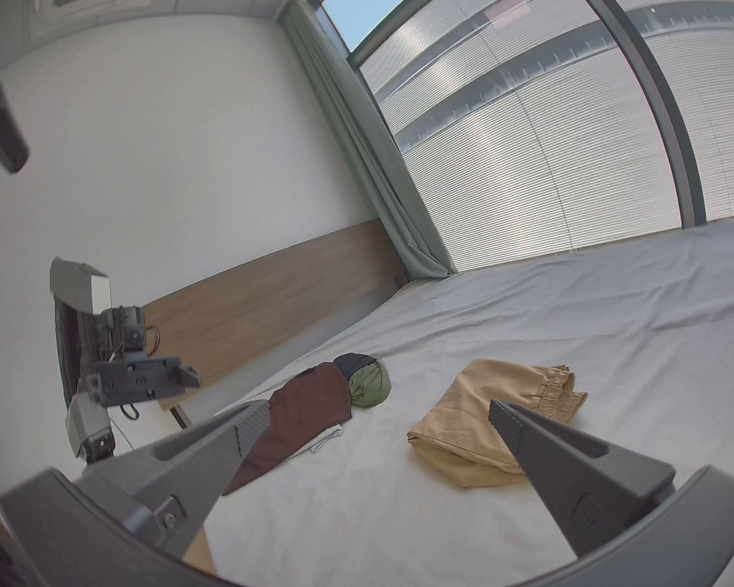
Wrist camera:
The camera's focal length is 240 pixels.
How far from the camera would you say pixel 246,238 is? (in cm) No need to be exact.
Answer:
102 cm
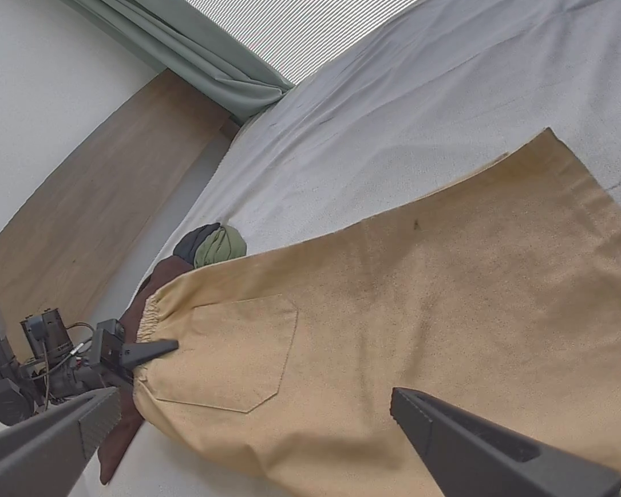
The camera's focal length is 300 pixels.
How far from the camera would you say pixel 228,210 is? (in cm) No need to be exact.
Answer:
67 cm
